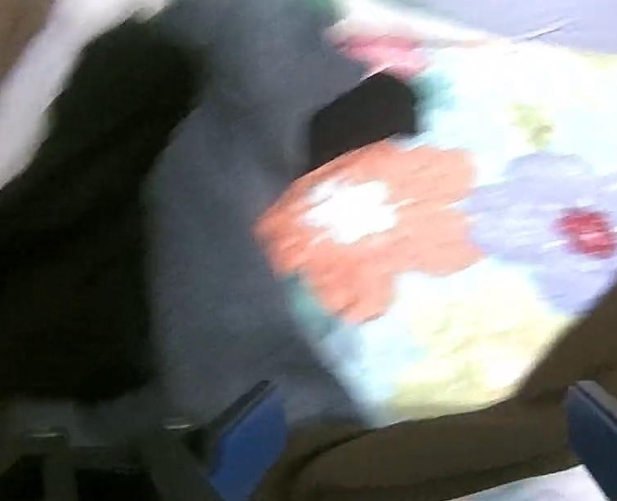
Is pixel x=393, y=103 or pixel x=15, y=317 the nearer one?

Pixel x=15, y=317 is closer.

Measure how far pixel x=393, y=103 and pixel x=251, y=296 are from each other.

approx 230 mm

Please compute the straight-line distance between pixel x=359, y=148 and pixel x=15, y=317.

Around 271 mm.

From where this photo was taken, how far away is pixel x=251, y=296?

It's roughly 262 mm from the lens.

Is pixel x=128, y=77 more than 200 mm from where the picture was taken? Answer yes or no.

Yes.

